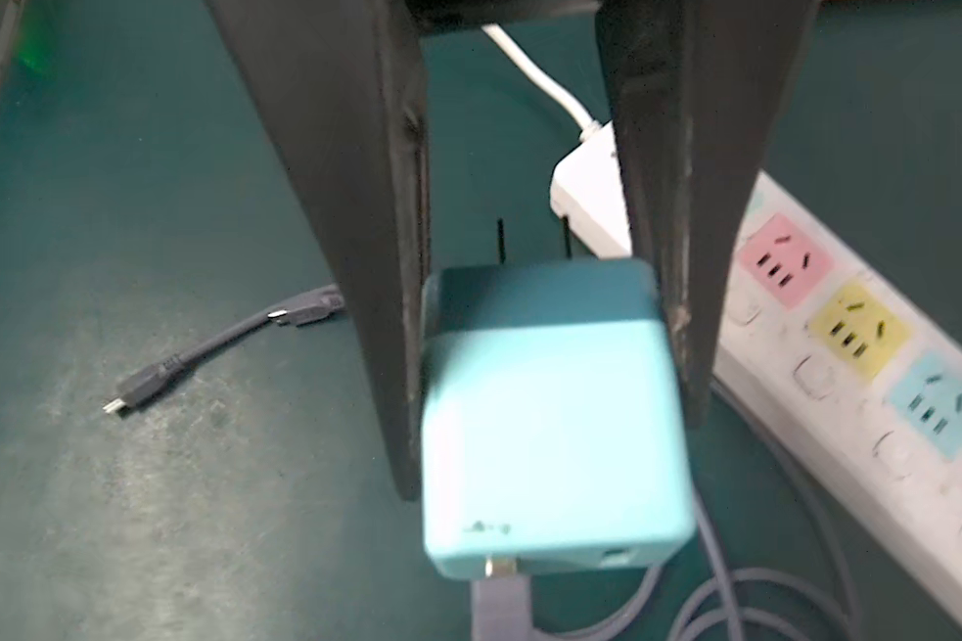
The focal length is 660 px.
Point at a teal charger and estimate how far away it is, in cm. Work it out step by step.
Position in the image: (558, 471)
Opposite edges: (422, 426), (680, 409)
Size in pixels = sqrt((680 - 422)^2 + (426 - 409)^2) = 259 px
True size ≈ 3.7 cm
Distance = focal length * true size / size in pixels = 660 * 3.7 / 259 = 9.4 cm
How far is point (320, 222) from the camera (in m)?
0.087
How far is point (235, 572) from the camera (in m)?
0.269
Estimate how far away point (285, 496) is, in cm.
28.2
